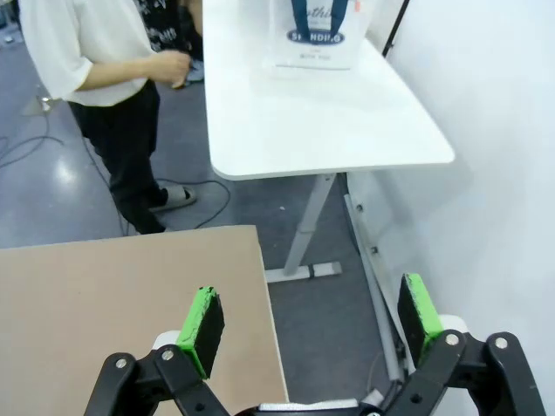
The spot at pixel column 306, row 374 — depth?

~118.0 cm.

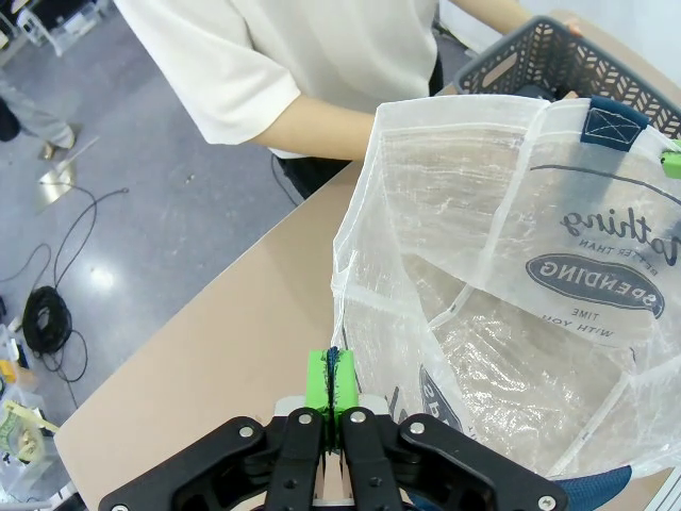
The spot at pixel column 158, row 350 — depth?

~44.8 cm.

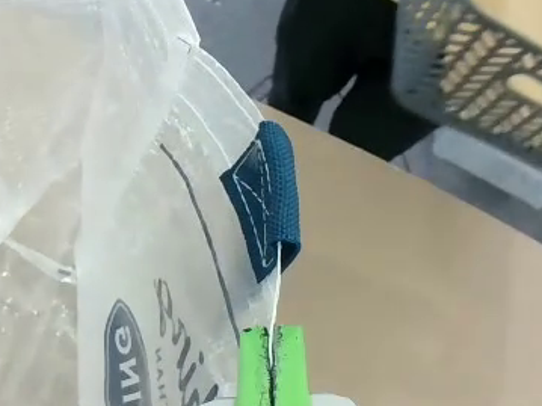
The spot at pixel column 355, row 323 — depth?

~44.8 cm.

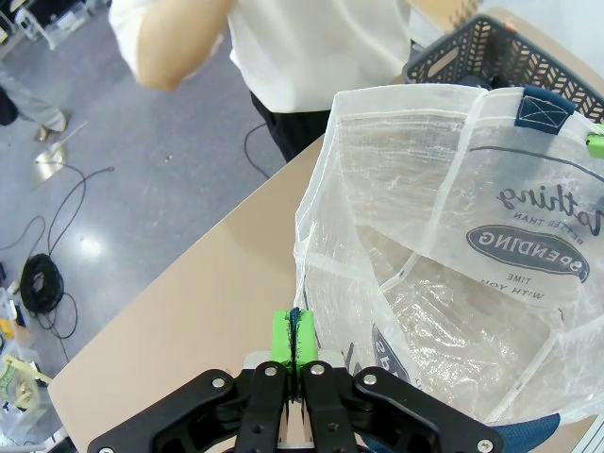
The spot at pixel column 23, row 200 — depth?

~179.9 cm.

